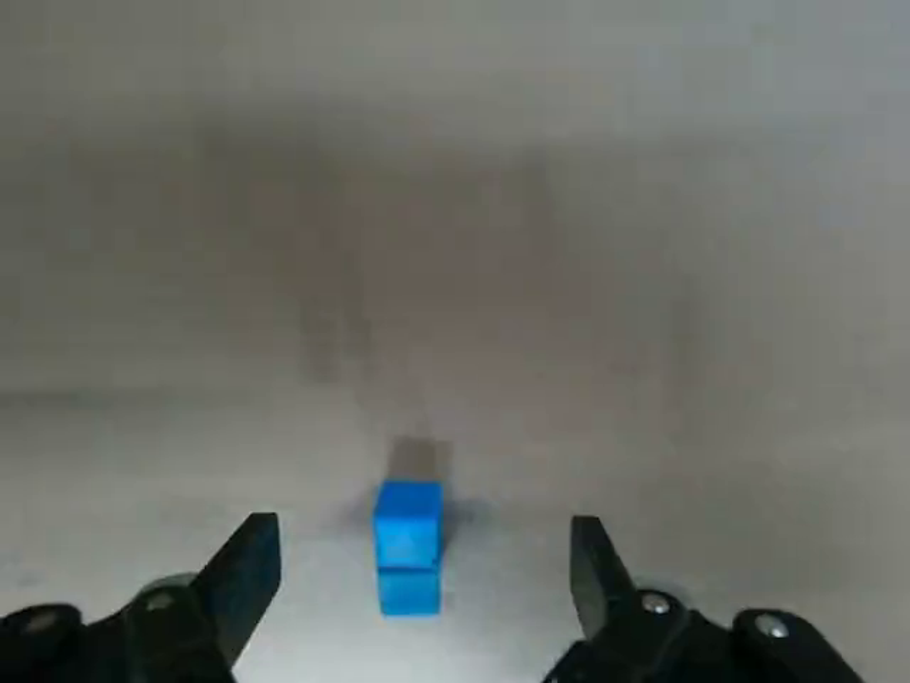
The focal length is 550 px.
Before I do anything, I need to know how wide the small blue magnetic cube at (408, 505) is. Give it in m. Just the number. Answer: 0.020
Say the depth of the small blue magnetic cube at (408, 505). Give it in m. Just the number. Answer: 0.174
